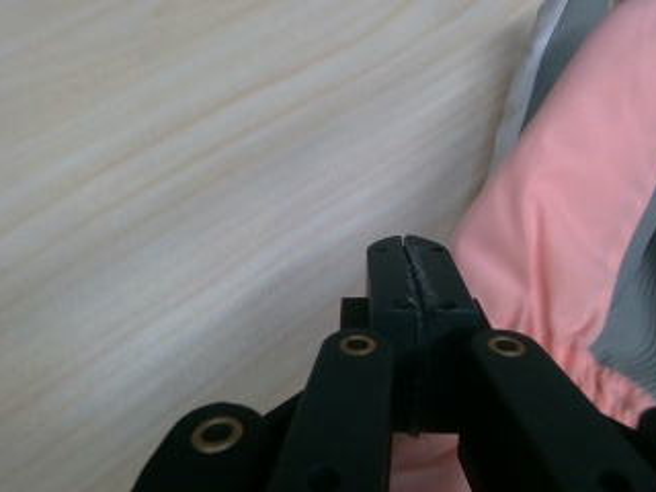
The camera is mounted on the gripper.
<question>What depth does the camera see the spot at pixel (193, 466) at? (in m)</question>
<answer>0.053m</answer>
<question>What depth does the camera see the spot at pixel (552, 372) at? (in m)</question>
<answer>0.064m</answer>
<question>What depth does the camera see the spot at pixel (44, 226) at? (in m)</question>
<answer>0.145m</answer>
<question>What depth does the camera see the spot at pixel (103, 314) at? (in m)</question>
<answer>0.136m</answer>
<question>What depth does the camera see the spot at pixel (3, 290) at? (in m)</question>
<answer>0.138m</answer>
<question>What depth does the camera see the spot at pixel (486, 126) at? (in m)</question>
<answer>0.165m</answer>
